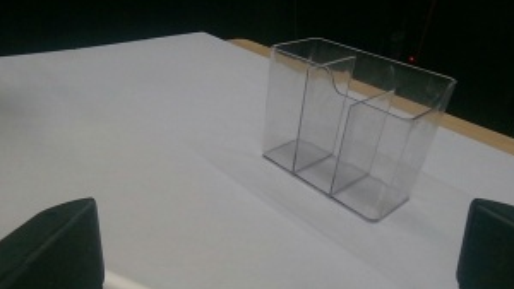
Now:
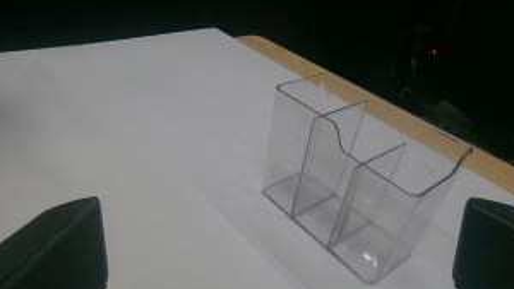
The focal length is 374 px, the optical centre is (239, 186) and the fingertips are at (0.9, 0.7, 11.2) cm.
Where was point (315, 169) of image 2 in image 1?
[310, 135]
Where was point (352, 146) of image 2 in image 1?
[347, 89]
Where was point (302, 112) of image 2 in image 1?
[297, 66]
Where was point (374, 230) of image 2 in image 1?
[371, 181]
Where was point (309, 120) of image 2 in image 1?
[304, 72]
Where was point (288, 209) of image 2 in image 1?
[289, 167]
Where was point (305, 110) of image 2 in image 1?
[300, 63]
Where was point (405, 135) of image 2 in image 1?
[395, 81]
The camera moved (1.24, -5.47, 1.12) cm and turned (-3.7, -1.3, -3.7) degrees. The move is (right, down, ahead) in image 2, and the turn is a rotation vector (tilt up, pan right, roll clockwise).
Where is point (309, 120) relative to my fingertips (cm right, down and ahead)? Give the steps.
In image 1: (304, 72)
Lens distortion: small
Corrected for the turn = (304, 72) rotated by (3.7, 1.3, 3.7) degrees = (323, 49)
Parallax in y = 49 − 120 = -71 px
Pixels from centre = 49 − 186 = -137 px
Depth = (focal length × move down − pixels from centre × move ahead) ÷ parallax = (374 × (-5.47) − (-137) × 1.12) ÷ (-71) = (-2045.78 − (-153.44)) ÷ (-71) = -1892.34 ÷ (-71) = 26.7 cm
Right of the camera = (x − centre x) × depth ÷ focal length = (309 − 239) × 26.7 ÷ 374 = 5.0 cm
Down from the camera = (y − centre y) × depth ÷ focal length = (120 − 186) × 26.7 ÷ 374 = -4.7 cm
From the fingertips = (right, down, depth) − fingertips = (5.0, -4.7, 26.7) − (0.9, 0.7, 11.2) = (4.1, -5.4, 15.5) cm
Is that point where the fingertips would close? no
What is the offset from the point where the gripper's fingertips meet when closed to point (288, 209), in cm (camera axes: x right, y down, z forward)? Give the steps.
In image 1: (289, 167)
Lens distortion: small
Corrected for the turn = (289, 167) rotated by (3.7, 1.3, 3.7) degrees = (300, 146)
Parallax in y = 146 − 209 = -63 px
Pixels from centre = 146 − 186 = -40 px
Depth = (focal length × move down − pixels from centre × move ahead) ÷ parallax = (374 × (-5.47) − (-40) × 1.12) ÷ (-63) = (-2045.78 − (-44.8)) ÷ (-63) = -2000.98 ÷ (-63) = 31.8 cm
Right of the camera = (x − centre x) × depth ÷ focal length = (288 − 239) × 31.8 ÷ 374 = 4.2 cm
Down from the camera = (y − centre y) × depth ÷ focal length = (209 − 186) × 31.8 ÷ 374 = 2.0 cm
From the fingertips = (right, down, depth) − fingertips = (4.2, 2.0, 31.8) − (0.9, 0.7, 11.2) = (3.3, 1.3, 20.6) cm
Is that point where the fingertips would close? no
